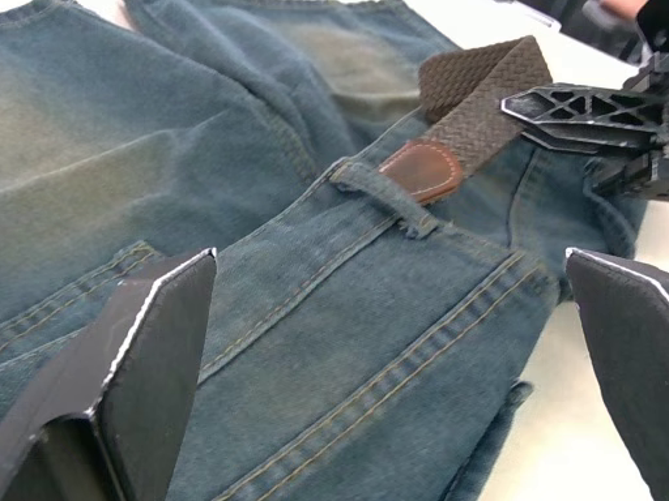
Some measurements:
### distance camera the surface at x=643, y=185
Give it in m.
0.253 m

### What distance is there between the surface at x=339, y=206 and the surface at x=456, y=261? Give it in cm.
6.0 cm

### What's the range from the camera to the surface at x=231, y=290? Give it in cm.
20.5 cm

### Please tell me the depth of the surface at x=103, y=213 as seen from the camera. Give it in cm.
22.8 cm

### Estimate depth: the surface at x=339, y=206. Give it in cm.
24.1 cm

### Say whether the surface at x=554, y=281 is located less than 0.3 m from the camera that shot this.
yes

